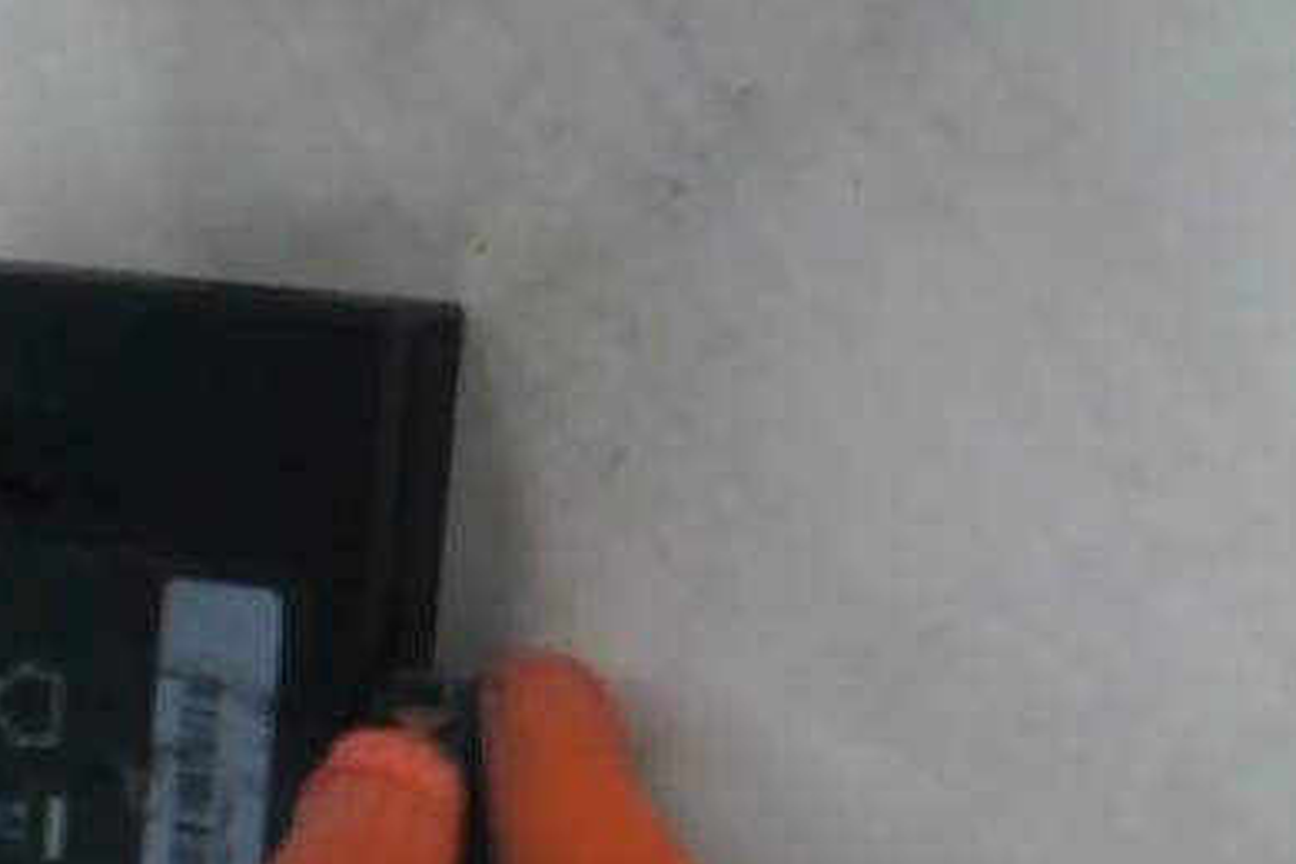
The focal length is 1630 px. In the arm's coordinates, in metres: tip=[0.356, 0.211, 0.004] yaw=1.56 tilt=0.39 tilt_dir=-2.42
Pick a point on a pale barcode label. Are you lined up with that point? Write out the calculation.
Pale barcode label: at (220, 756)
Spot straight below the gripper: (534, 714)
Gap right in the picture ≈ -0.014 m
Gap up in the picture ≈ 0.006 m (as if seen from straight overhead; perspective puts the point's pixel below the landing spot)
Picture right, in the arm's axes = (cos(yaw), sin(yaw)) = (cos(1.56), sin(1.56)) = (0.011, 1.000)
Picture up, in the arm's axes = (-sin(yaw), cos(yaw)) = (-1.000, 0.011)
Move = gap right × picture right + gap up × picture up = -0.014 × (0.011, 1.000) + 0.006 × (-1.000, 0.011) = (-0.006, -0.014) m
Target = tip + move = (0.356, 0.211) + (-0.006, -0.014) = (0.350, 0.197) m
Distance to move = √((-0.006)² + (-0.014)²) = 0.015 m
Lined up (within 0.02 m)? 0.015 < 0.02, so yes
